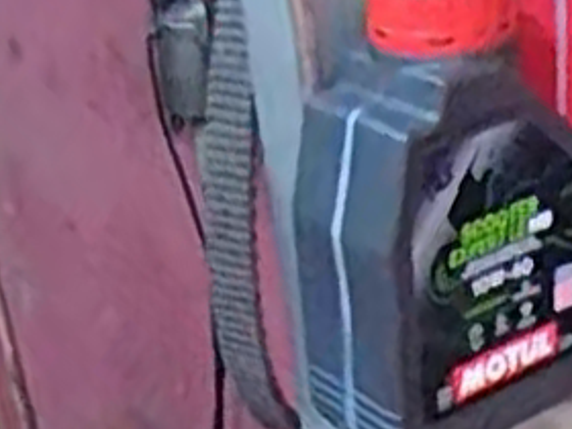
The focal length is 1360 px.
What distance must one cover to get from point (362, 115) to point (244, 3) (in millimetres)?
72

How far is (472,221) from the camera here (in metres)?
0.513

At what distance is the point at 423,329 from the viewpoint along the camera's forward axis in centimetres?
51.3

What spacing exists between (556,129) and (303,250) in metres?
0.108

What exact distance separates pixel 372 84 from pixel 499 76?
4.6cm

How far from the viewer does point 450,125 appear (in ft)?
1.608

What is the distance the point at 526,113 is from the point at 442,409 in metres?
0.120

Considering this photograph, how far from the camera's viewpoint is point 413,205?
491 mm

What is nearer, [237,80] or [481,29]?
[481,29]

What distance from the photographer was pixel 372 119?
497 millimetres

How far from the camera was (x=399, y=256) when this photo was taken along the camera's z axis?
0.497 metres

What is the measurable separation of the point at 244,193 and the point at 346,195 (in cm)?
7.0

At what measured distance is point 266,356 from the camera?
589 millimetres

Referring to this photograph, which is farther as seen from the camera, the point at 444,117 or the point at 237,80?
the point at 237,80

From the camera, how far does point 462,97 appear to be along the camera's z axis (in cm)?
49.0

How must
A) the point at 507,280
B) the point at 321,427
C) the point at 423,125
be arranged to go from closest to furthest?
the point at 423,125, the point at 507,280, the point at 321,427

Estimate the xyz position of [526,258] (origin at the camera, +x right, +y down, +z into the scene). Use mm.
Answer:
(94, 17, 536)

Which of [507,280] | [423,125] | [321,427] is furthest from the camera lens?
[321,427]

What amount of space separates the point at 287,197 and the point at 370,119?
59 mm

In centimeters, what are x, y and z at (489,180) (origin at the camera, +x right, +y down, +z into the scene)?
(7.6, -1.3, 51.2)

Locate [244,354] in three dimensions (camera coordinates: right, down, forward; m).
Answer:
(-0.018, 0.061, 0.594)

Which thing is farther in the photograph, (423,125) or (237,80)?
(237,80)

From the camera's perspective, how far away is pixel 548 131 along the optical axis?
520mm
